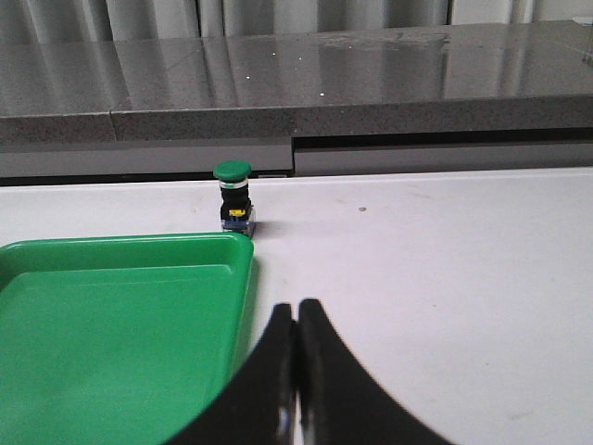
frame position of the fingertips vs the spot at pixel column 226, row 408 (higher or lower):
higher
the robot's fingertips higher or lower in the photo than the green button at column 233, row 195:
lower
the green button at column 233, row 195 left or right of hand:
left
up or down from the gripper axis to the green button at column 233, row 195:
down
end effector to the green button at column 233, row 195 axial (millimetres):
335
